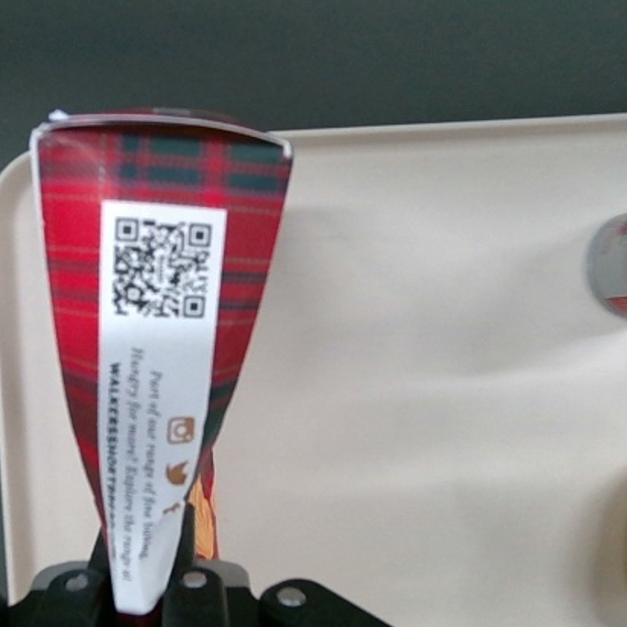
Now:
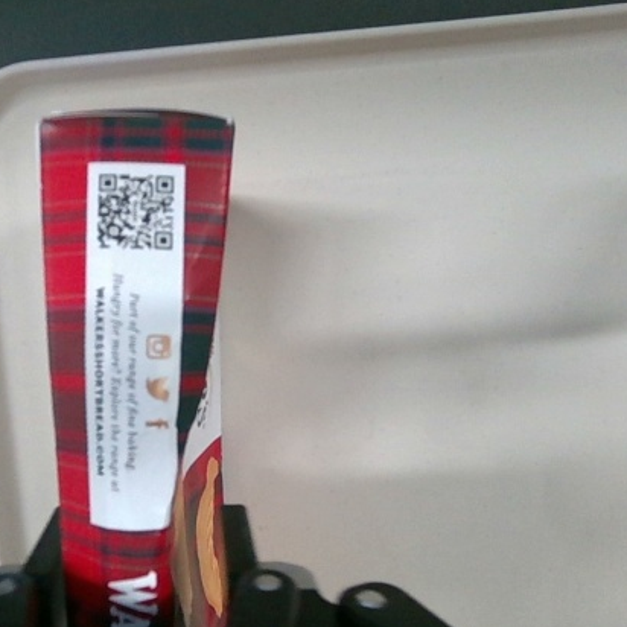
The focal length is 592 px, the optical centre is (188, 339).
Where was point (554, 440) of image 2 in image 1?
[465, 458]
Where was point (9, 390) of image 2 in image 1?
[27, 410]
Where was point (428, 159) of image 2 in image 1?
[363, 233]
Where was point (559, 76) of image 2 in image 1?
[462, 173]
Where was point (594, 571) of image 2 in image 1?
[499, 565]
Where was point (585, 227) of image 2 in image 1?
[485, 289]
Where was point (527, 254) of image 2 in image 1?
[441, 309]
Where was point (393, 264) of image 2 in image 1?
[336, 314]
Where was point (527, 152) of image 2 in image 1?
[439, 230]
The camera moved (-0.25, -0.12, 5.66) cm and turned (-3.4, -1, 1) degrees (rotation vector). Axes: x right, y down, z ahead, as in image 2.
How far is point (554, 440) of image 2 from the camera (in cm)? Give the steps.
Same point in image 1: (465, 458)
Lens distortion: small
With the camera's turn undone = (465, 458) rotated by (3.4, 1, -1) degrees = (477, 418)
Parallax in x = 477 − 554 = -77 px
Pixels from centre = 477 − 188 = 289 px
Depth = (focal length × move right − pixels from centre × move ahead) / parallax = (592 × (-0.25) − 289 × 5.66) / (-77) = (-148 − 1635.74) / (-77) = -1783.74 / (-77) = 23.2 cm
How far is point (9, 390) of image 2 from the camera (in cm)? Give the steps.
Same point in image 1: (27, 410)
Lens distortion: small
With the camera's turn undone = (27, 410) rotated by (3.4, 1, -1) degrees = (40, 377)
Parallax in x = 40 − 9 = 31 px
Pixels from centre = 40 − 188 = -148 px
Depth = (focal length × move right − pixels from centre × move ahead) / parallax = (592 × (-0.25) − (-148) × 5.66) / 31 = (-148 − (-837.68)) / 31 = 689.68 / 31 = 22.2 cm
